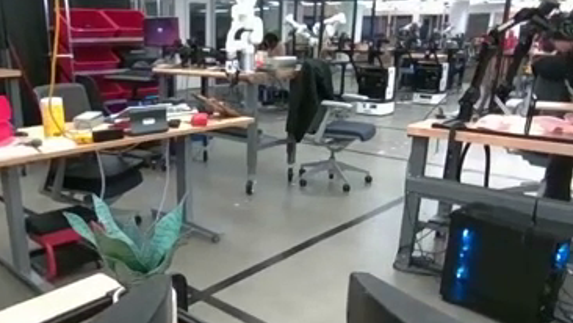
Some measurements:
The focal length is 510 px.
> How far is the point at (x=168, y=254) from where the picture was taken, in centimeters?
72.4
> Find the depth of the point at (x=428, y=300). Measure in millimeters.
2687
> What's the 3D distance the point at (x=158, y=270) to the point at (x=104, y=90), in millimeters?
4535
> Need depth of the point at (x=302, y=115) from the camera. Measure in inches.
172.1
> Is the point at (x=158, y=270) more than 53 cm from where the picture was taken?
Yep.
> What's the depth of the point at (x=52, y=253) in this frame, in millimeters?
2460
